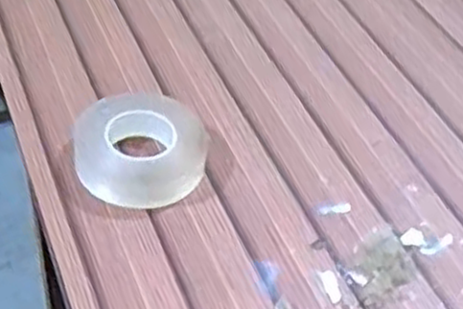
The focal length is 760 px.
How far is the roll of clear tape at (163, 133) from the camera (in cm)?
44.1
